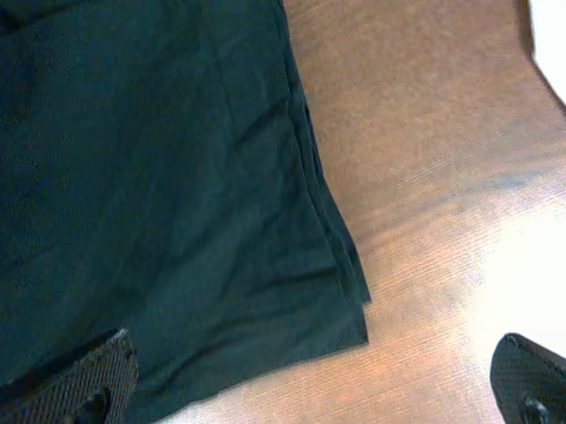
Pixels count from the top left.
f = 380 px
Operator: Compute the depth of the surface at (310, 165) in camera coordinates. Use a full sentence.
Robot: In camera coordinates, the surface at (310, 165) has a depth of 26.8 cm.
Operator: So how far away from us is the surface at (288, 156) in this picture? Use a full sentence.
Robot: The depth of the surface at (288, 156) is 26.9 cm.
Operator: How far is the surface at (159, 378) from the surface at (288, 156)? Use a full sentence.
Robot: The 3D distance between the surface at (159, 378) and the surface at (288, 156) comes to 19.7 cm.
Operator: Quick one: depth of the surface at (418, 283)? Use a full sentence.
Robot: The surface at (418, 283) sits 26.5 cm from the camera.
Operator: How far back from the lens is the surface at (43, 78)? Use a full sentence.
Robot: Seen from the camera, the surface at (43, 78) lies at a depth of 29.4 cm.
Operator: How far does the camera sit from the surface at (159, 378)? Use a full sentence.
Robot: The surface at (159, 378) appears at a camera distance of 30.2 cm.
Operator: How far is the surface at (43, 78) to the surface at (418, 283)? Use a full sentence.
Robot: The segment joining the surface at (43, 78) and the surface at (418, 283) has a length of 31.2 cm.
